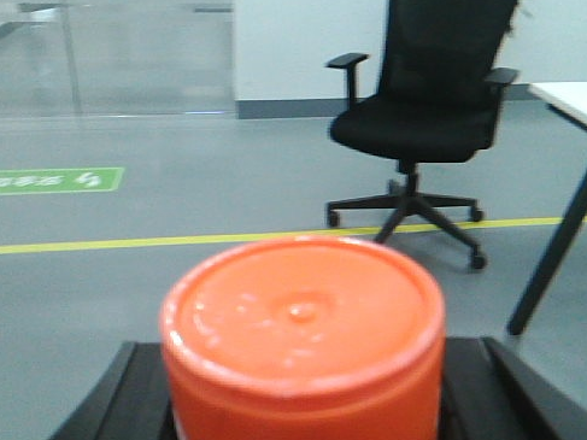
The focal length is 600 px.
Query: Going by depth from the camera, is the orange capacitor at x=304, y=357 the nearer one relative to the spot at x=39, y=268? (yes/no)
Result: yes
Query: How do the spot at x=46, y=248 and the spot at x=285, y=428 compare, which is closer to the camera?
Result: the spot at x=285, y=428
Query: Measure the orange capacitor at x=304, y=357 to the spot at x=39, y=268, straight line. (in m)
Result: 2.2 m
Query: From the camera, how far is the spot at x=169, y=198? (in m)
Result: 2.6 m
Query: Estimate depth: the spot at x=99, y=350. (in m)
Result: 1.7 m
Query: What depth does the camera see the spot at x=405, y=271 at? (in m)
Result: 0.1 m
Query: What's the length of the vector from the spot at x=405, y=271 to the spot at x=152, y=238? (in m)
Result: 2.2 m
